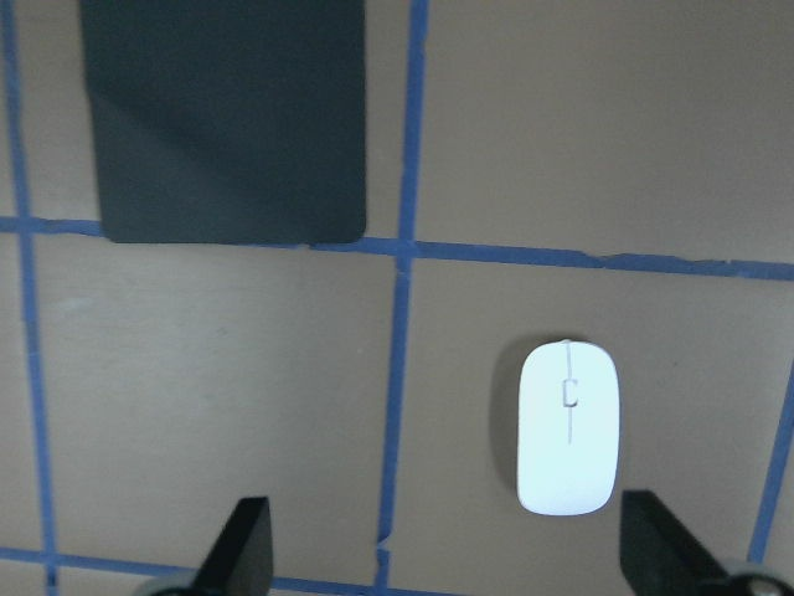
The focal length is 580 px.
To grab the mouse, do I steer left or right?
right
Question for the scene: gripper goes 8.1 centimeters ahead in its facing direction — is the mouse still beyond it? Reply YES or NO.
YES
